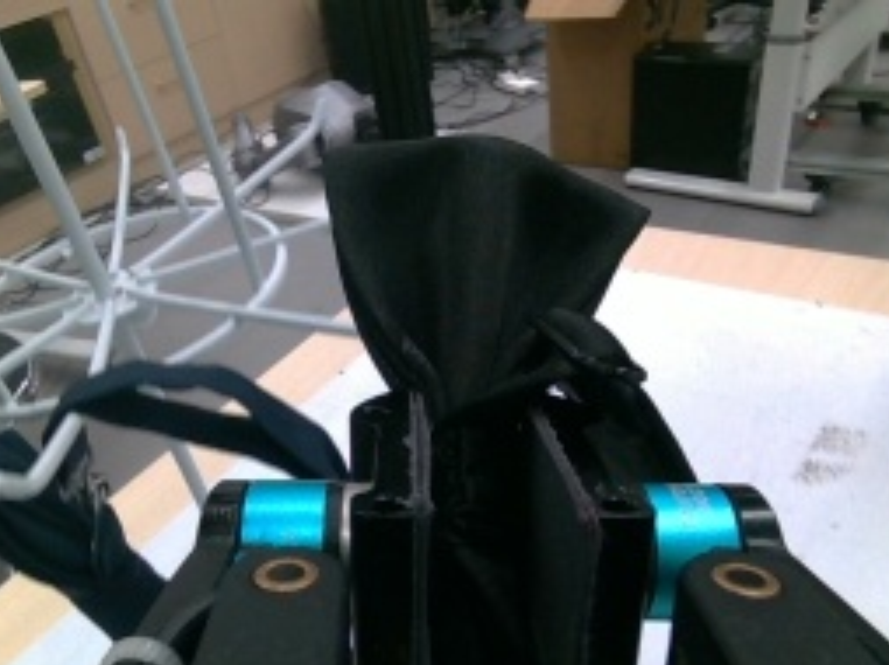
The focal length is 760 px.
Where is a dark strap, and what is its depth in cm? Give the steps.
Pixel: (274, 435)
Edge pixels: (67, 390), (326, 434)
Size in pixels = sqrt((326 - 67)^2 + (434 - 390)^2) = 263 px
True size: about 5.7 cm
Distance from the camera = focal length * true size / size in pixels = 760 * 5.7 / 263 = 16.5 cm
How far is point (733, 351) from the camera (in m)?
0.47
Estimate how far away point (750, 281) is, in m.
0.56
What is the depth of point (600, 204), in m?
0.10
